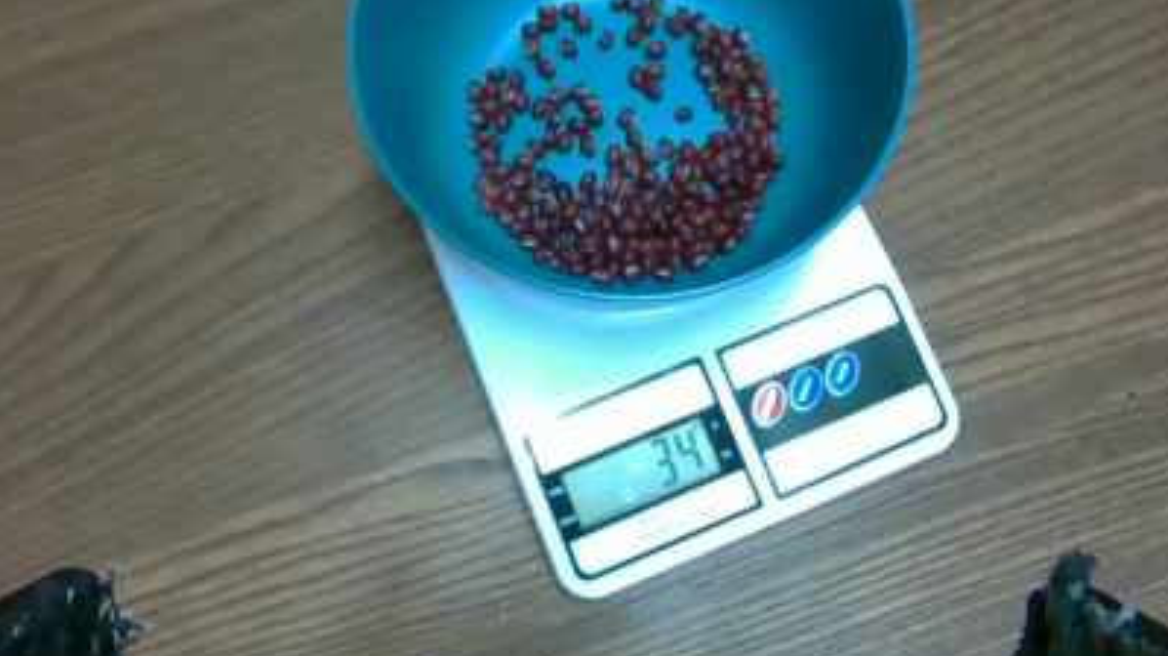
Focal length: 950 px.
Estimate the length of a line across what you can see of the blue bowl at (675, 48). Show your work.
Actual size ≈ 16.7 cm
Opposite edges: (349, 48), (914, 48)
Size in pixels = 914 - 349 = 565 px
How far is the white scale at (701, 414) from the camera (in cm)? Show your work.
Actual size ≈ 15.2 cm
Opposite edges: (498, 422), (892, 264)
Size in pixels = √((892 - 498)² + (422 - 264)²) = 424 px
Distance = focal length × actual size / size in pixels = 950 × 15.2 / 424 = 34.1 cm
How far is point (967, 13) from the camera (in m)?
0.399
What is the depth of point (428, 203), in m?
0.289
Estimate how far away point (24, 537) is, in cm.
33.7
